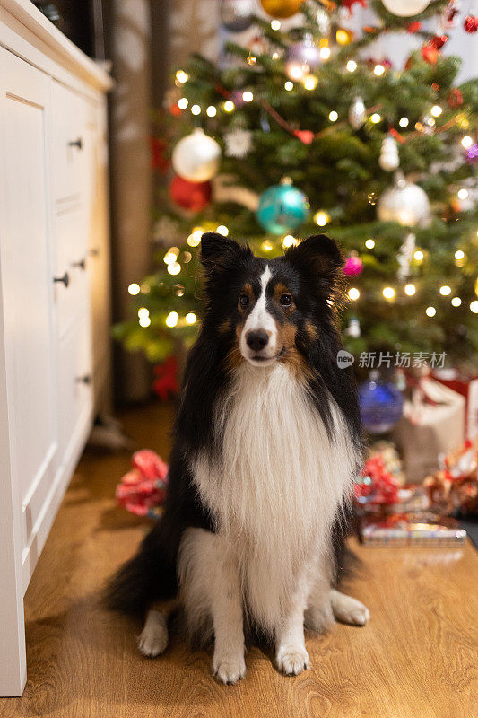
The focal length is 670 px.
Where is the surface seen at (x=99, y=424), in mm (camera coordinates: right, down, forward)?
(-612, 286, 2955)

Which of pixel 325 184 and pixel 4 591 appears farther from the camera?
pixel 325 184

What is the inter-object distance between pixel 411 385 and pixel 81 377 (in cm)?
125

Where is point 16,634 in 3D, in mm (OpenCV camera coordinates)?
(-467, 578, 1411)

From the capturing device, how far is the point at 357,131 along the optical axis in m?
2.39

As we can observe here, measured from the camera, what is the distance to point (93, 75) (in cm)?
253

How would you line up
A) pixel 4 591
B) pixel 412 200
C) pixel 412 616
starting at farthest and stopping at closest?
pixel 412 200, pixel 412 616, pixel 4 591

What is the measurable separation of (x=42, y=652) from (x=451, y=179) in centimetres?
202

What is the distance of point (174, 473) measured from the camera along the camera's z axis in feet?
5.25

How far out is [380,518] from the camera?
89.7 inches

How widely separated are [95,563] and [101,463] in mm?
777

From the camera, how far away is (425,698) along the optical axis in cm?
149

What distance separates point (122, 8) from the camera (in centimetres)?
300

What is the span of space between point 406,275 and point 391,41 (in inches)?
38.4

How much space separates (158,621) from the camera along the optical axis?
169 centimetres

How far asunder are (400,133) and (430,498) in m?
1.29

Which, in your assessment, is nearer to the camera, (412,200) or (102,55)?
(412,200)

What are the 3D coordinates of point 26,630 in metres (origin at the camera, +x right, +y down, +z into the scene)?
(-0.54, 0.69, 1.71)

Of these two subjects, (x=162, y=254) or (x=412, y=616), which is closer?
(x=412, y=616)

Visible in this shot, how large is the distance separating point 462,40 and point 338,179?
0.79 meters

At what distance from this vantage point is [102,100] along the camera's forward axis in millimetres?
2982

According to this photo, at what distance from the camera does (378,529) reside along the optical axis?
7.23ft

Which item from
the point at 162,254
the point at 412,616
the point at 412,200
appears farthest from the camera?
the point at 162,254
